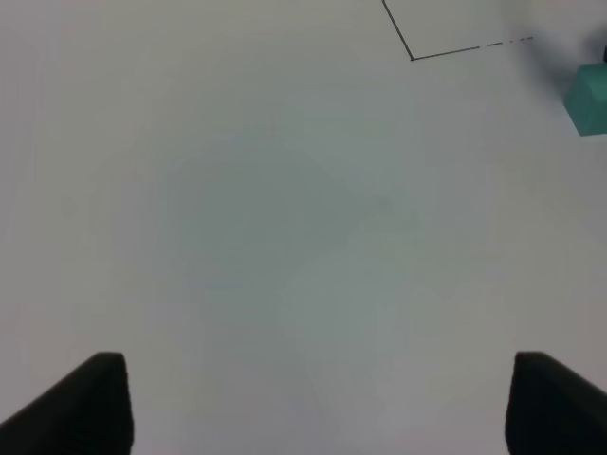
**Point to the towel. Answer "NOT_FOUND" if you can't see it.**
NOT_FOUND

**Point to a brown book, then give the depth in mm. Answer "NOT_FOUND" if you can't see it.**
NOT_FOUND

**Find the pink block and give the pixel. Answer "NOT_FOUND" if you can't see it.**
NOT_FOUND

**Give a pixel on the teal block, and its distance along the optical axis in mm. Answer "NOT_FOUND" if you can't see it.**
(590, 100), 467 mm

